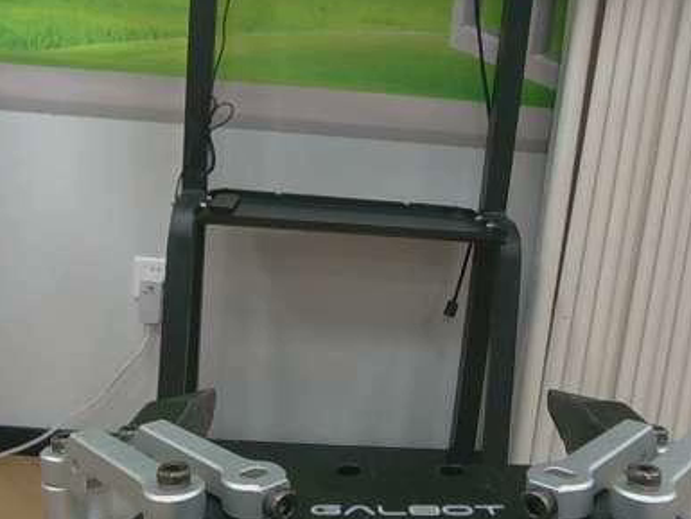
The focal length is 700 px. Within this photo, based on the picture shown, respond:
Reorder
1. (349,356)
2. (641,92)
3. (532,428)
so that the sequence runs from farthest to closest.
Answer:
(349,356) → (532,428) → (641,92)

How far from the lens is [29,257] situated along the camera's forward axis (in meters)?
1.34

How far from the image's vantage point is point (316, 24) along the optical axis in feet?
4.12

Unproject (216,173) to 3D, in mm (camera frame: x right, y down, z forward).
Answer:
(-243, -162, 1318)

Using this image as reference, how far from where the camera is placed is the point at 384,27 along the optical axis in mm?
1261

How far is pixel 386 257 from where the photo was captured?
1.36 metres

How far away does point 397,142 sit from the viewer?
1312 mm

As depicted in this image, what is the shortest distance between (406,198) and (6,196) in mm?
752

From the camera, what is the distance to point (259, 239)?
4.419 ft

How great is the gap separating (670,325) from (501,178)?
405 millimetres

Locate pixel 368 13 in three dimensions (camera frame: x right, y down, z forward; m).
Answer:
(0.042, -0.443, 1.253)

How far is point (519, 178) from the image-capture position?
1333mm

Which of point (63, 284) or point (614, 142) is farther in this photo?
point (63, 284)

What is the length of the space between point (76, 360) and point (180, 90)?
570 millimetres

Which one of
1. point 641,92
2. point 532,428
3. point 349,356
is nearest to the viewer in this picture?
point 641,92

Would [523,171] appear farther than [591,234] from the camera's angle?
Yes

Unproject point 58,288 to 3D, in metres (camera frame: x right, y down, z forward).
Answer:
(-0.554, 0.055, 1.357)

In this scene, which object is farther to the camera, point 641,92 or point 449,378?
point 449,378

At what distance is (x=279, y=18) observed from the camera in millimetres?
1251

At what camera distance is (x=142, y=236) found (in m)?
1.34

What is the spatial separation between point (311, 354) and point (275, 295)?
0.463 ft

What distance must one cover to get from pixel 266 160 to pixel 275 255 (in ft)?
0.60

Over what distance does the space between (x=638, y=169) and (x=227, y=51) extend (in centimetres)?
75.0
